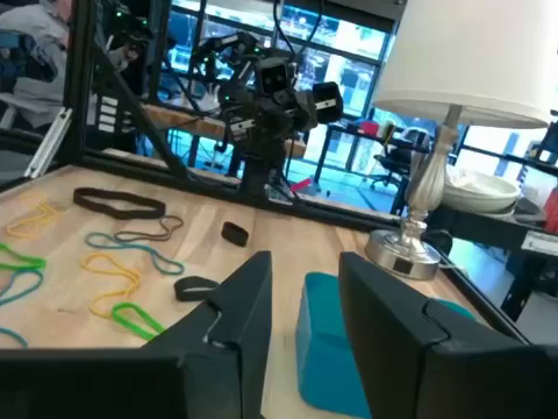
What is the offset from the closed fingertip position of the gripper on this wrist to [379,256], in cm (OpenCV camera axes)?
(16.0, 6.2, 53.3)

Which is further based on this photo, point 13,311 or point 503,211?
point 503,211

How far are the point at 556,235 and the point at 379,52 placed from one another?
154.39 inches

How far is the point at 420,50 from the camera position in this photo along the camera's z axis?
0.53m

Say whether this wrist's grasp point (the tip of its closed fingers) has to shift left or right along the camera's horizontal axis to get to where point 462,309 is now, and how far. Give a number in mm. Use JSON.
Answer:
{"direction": "right", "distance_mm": 186}

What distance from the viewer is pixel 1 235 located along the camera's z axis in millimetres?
439

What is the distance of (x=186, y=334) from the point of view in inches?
2.38

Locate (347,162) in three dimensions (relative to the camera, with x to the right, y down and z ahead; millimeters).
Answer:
(845, -587, 4715)

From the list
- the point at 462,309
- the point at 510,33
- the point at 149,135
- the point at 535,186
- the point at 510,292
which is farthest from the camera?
the point at 510,292

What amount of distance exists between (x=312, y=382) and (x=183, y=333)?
28.0cm

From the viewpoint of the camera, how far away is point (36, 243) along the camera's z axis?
443 mm

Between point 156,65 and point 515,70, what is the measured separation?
6.549 ft

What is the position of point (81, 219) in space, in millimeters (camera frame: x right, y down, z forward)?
(-276, 14, 528)

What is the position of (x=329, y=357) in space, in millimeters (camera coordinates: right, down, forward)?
(39, 115, 294)

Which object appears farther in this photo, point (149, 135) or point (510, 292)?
point (510, 292)

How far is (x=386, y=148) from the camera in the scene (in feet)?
15.40

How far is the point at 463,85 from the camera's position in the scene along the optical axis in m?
0.49

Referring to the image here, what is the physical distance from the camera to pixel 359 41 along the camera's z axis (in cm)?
464.3

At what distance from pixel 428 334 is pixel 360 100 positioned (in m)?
5.06

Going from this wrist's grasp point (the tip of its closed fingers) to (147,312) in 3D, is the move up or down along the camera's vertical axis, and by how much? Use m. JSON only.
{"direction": "down", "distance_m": 0.085}

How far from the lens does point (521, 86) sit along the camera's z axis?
1.579ft

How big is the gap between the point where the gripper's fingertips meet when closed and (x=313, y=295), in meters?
0.30

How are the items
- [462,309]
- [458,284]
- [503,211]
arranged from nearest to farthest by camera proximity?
[462,309], [458,284], [503,211]

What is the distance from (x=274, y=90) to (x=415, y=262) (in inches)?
13.95

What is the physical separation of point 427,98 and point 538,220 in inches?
46.67

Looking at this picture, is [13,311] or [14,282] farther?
[14,282]

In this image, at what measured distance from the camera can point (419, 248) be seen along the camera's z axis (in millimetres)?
647
